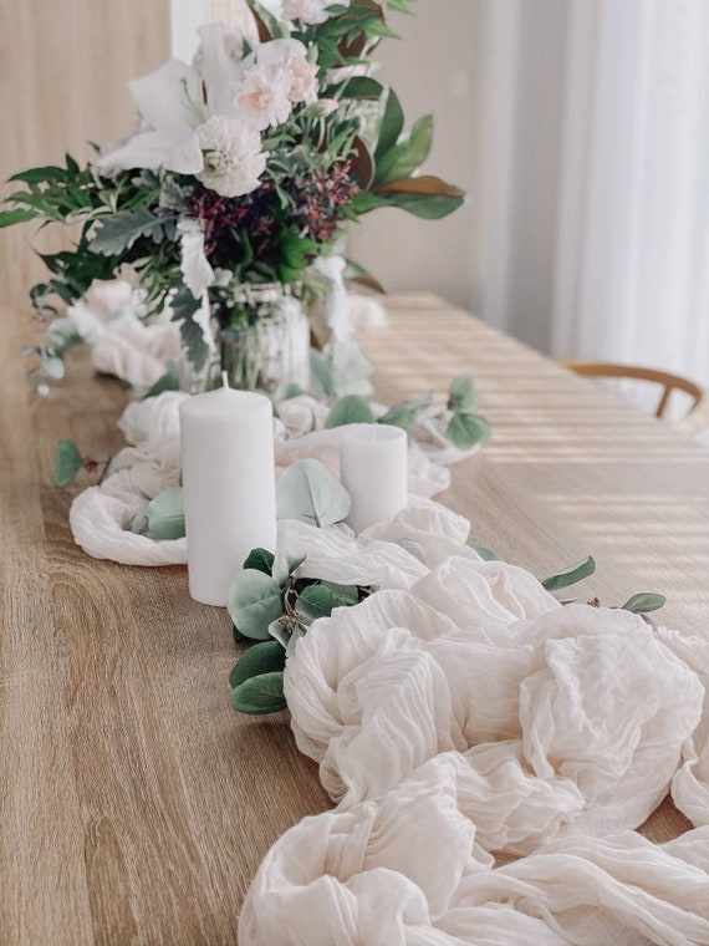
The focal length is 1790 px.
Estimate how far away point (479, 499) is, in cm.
151.5
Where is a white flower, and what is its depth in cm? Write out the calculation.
Position in the image: (180, 105)
Endpoints: (105, 172), (238, 31)
Size in pixels = √((238 - 105)² + (172 - 31)²) = 194 px
Physical size ≈ 16.1 cm
Depth = focal length · physical size / size in pixels = 1790 · 16.1 / 194 = 148.6 cm
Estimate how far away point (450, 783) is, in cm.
103.9
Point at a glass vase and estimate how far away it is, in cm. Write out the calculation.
Position in the image: (256, 342)
Endpoints: (189, 392), (302, 308)
Size in pixels = √((302 - 189)² + (392 - 308)²) = 141 px
Physical size ≈ 13.0 cm
Depth = focal length · physical size / size in pixels = 1790 · 13.0 / 141 = 165.0 cm
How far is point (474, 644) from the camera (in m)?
1.108
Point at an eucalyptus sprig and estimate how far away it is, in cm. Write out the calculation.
Position in the image: (275, 621)
Endpoints: (243, 712), (301, 550)
Size in pixels = √((301 - 243)² + (712 - 550)²) = 172 px
Physical size ≈ 11.7 cm
Depth = focal length · physical size / size in pixels = 1790 · 11.7 / 172 = 121.8 cm
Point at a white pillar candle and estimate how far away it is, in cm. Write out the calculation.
Position in the image: (225, 487)
Endpoints: (220, 604), (230, 390)
Size in pixels = √((230 - 220)² + (604 - 390)²) = 214 px
Physical size ≈ 15.4 cm
Depth = focal length · physical size / size in pixels = 1790 · 15.4 / 214 = 128.8 cm
